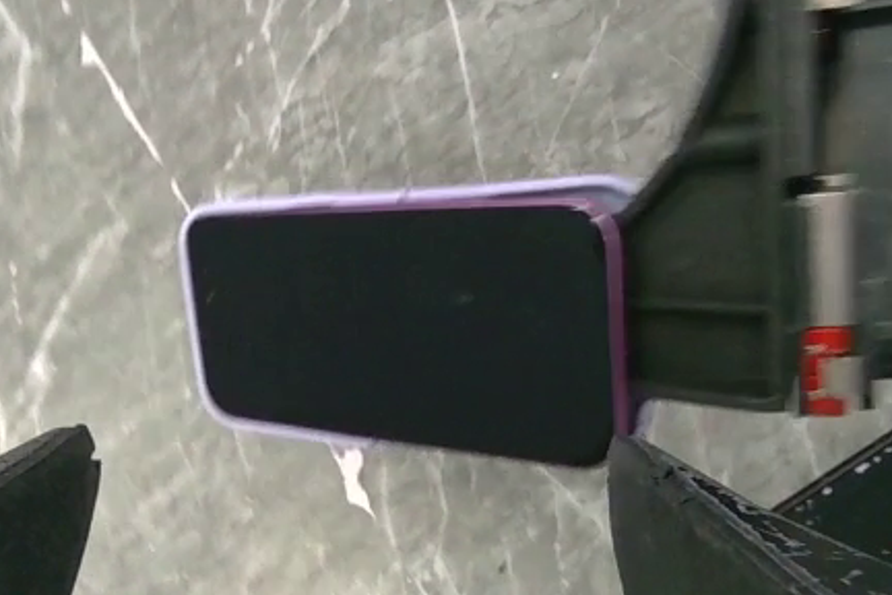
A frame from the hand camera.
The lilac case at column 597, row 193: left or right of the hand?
The answer is right.
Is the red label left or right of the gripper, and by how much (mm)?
Best guess: 100 mm to the right.
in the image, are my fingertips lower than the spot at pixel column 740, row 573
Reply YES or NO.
NO.
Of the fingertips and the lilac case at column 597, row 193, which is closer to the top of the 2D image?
The lilac case at column 597, row 193 is nearer the top of the 2D image than the fingertips.
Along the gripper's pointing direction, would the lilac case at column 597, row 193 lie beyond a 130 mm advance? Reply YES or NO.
NO
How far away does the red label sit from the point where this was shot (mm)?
Approximately 189 mm.
